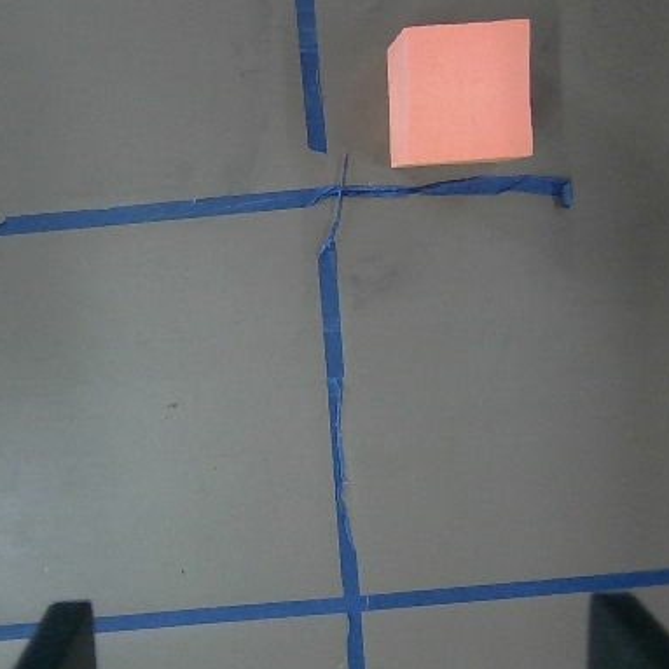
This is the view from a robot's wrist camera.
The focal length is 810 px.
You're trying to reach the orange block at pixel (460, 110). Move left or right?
right
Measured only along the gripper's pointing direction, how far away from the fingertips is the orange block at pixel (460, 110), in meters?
0.234 m
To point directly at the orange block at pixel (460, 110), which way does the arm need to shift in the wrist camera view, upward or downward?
up
